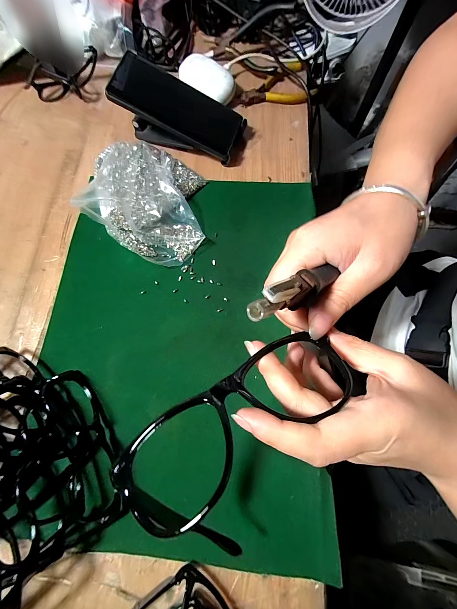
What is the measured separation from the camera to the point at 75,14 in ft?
1.276

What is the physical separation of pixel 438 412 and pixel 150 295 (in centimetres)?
27.5

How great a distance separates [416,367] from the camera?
0.142 meters

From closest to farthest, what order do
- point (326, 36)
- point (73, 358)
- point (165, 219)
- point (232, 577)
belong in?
1. point (232, 577)
2. point (73, 358)
3. point (165, 219)
4. point (326, 36)

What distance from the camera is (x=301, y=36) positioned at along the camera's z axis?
407 millimetres

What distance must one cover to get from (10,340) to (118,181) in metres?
0.232

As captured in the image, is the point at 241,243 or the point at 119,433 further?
the point at 241,243

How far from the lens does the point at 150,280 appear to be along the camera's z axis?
1.013 feet

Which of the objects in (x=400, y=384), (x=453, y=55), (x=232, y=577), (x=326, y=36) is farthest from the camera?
(x=326, y=36)

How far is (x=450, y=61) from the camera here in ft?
0.619

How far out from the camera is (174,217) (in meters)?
0.321

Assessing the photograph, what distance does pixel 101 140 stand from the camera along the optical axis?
1.254ft

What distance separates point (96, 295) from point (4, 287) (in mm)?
121

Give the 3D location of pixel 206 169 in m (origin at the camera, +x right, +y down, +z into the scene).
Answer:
(-0.031, -0.192, 0.357)

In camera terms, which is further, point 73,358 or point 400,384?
point 73,358

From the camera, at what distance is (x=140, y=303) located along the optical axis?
0.302 m

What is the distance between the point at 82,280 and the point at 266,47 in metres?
0.478

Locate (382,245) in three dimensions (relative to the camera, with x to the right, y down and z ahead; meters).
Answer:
(0.088, -0.034, 0.143)

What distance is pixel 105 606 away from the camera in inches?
8.71

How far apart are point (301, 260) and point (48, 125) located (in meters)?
0.481

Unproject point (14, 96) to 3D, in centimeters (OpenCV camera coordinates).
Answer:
(-35.3, -34.4, 41.4)

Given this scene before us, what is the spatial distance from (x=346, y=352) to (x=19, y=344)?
1.141 feet

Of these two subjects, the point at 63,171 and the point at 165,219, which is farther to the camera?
the point at 63,171
